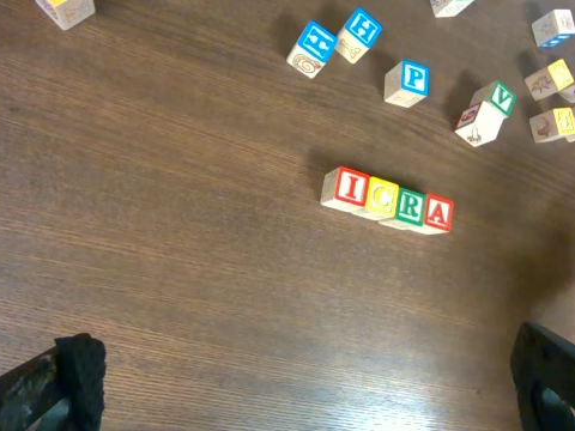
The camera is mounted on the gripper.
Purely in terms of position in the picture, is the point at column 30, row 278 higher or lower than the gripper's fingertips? higher
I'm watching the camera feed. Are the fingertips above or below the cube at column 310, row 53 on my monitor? below
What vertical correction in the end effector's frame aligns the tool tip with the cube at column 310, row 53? 5.1 centimetres up
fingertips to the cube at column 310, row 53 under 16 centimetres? no
